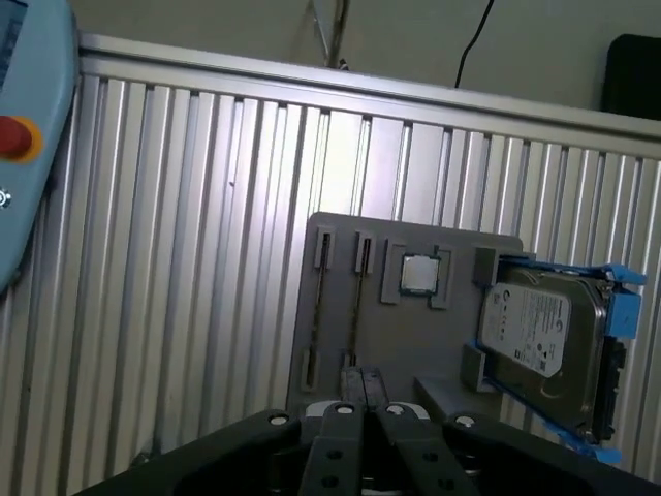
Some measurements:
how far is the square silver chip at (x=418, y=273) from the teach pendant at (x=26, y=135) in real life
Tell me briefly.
About 13.4 inches, straight-line.
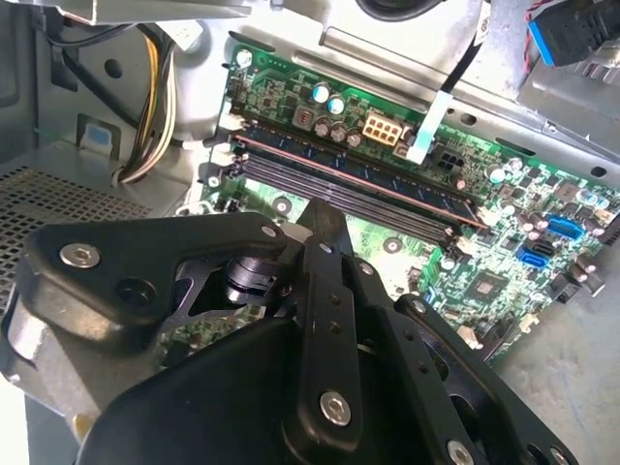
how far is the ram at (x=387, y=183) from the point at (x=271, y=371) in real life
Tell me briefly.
About 5.7 inches, straight-line.
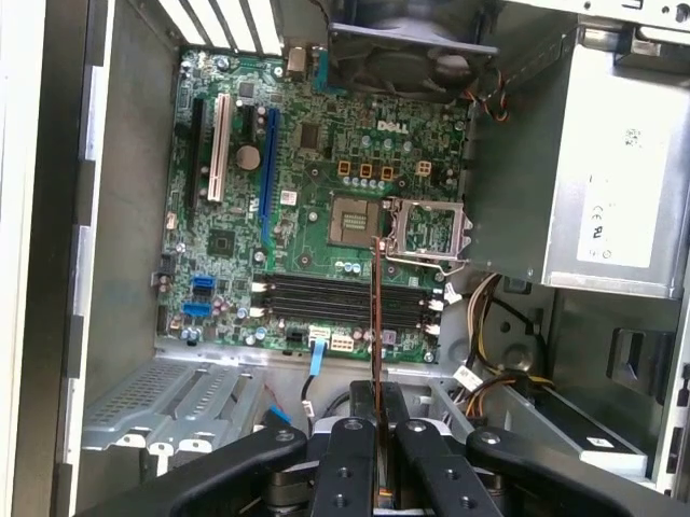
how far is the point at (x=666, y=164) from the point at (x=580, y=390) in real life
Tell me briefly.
About 7.1 inches, straight-line.
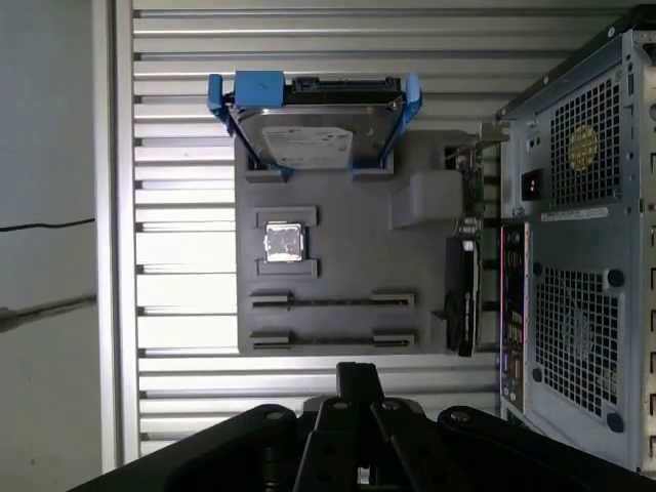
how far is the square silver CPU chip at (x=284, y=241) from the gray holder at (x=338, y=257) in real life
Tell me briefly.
About 2.0 inches, straight-line.
